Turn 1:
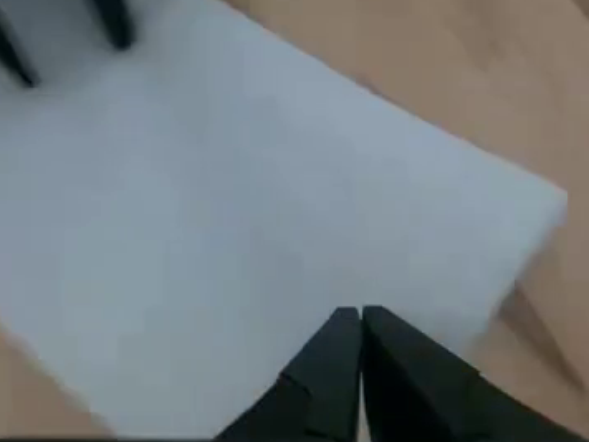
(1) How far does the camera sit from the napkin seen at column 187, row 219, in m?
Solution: 0.154 m
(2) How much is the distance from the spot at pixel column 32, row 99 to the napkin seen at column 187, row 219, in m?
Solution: 0.067 m
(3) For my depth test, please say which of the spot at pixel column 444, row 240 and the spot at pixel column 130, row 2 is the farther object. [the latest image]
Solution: the spot at pixel column 130, row 2
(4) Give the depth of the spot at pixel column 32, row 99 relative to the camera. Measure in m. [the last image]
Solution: 0.172 m
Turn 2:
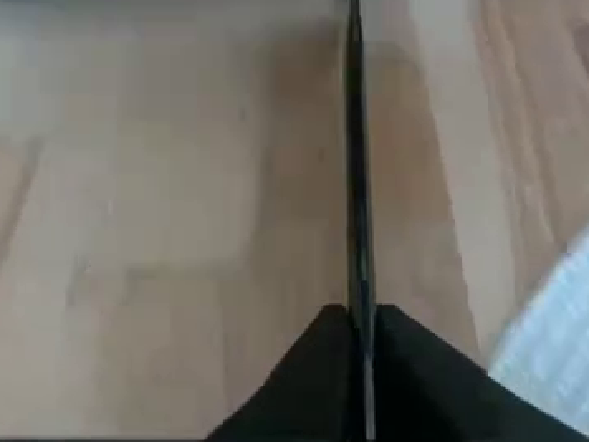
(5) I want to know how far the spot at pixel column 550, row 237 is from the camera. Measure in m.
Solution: 0.111 m
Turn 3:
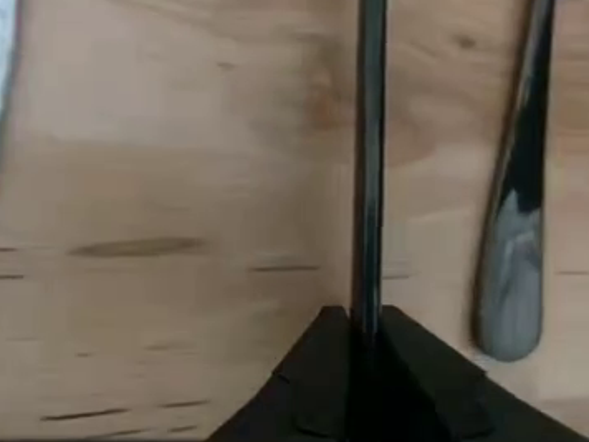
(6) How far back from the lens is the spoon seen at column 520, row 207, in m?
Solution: 0.124 m
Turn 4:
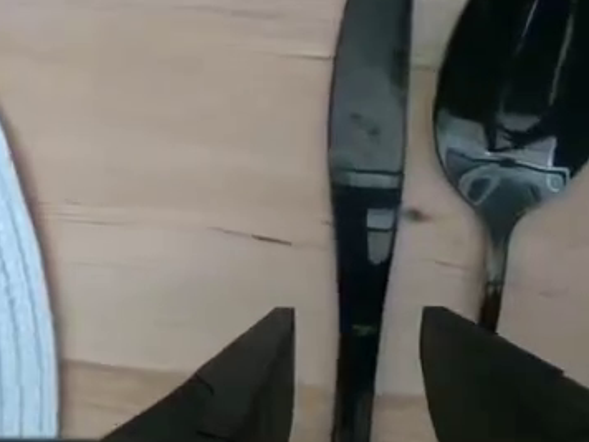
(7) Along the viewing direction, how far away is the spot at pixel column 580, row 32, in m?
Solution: 0.129 m
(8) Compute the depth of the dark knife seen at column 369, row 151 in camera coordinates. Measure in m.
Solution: 0.141 m
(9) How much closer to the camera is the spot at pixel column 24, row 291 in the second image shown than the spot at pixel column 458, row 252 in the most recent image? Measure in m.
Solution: 0.031 m
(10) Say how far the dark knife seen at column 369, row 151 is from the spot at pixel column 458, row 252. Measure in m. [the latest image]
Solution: 0.036 m
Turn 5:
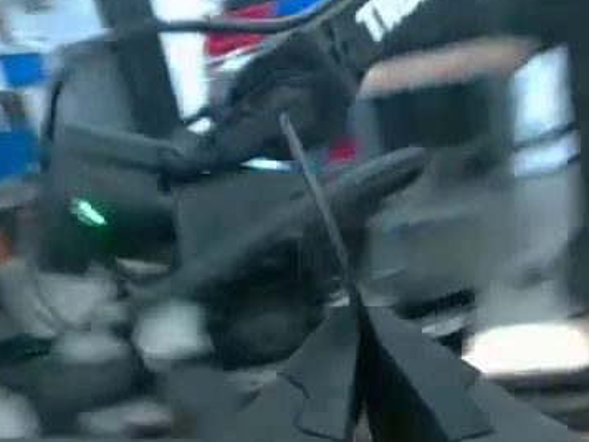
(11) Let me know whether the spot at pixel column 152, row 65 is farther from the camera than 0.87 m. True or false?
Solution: false
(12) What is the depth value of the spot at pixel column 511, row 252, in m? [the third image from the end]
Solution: 0.124 m
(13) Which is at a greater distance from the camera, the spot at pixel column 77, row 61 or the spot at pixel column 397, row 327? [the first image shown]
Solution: the spot at pixel column 77, row 61
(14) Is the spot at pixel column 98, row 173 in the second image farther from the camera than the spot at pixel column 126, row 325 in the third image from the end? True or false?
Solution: true
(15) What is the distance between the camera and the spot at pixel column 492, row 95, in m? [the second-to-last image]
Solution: 0.133 m
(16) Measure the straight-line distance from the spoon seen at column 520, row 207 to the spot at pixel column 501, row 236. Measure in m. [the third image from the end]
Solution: 0.008 m
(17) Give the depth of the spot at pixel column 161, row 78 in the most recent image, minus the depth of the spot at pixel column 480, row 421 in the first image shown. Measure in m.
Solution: 0.364 m
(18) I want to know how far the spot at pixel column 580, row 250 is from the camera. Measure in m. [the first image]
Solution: 0.141 m
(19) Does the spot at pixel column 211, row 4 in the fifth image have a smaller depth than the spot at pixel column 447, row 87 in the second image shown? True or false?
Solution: false
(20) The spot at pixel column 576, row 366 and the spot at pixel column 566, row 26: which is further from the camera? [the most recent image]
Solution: the spot at pixel column 576, row 366
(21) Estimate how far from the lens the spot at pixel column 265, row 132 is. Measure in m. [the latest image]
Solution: 0.257 m
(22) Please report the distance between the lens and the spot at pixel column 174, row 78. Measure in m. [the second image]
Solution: 0.135 m
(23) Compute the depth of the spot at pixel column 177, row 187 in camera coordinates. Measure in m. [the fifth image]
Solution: 0.257 m
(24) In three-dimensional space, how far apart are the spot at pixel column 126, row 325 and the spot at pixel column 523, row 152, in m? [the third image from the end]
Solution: 0.094 m
